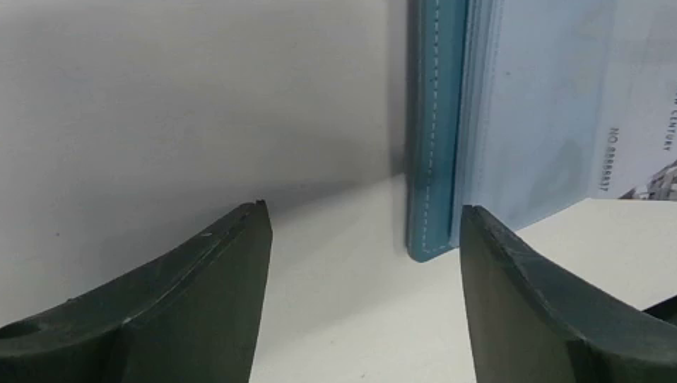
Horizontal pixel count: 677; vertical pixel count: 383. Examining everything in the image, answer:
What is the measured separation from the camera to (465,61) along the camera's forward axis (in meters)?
0.144

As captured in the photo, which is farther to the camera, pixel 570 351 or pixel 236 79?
pixel 236 79

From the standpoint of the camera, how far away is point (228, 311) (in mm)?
113

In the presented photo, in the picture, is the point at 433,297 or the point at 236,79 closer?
the point at 236,79

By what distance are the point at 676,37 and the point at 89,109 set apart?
146 mm

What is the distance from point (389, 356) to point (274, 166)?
0.307ft

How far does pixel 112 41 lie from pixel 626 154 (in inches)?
5.72

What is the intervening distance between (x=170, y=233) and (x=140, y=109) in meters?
0.033

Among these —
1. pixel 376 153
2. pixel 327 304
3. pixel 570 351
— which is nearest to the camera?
pixel 570 351

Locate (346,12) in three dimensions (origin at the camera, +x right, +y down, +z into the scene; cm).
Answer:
(0.2, -3.9, 13.2)

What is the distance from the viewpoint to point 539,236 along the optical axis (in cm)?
20.9

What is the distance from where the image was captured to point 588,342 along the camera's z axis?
0.064 metres

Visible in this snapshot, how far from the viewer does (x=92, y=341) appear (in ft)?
0.227

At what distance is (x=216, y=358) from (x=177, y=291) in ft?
0.067

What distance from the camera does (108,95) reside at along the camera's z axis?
0.401 feet

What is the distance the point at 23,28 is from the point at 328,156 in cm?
7.1

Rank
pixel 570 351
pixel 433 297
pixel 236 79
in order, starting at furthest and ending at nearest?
pixel 433 297 > pixel 236 79 > pixel 570 351

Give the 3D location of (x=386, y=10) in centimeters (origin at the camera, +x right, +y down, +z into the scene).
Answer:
(1.1, -4.1, 13.6)

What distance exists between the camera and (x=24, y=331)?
0.249 feet

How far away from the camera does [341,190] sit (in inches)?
6.32

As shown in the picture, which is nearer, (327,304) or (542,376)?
(542,376)

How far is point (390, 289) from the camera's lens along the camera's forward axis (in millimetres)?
191

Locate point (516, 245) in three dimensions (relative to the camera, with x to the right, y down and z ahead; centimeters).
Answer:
(3.3, 1.0, 11.0)
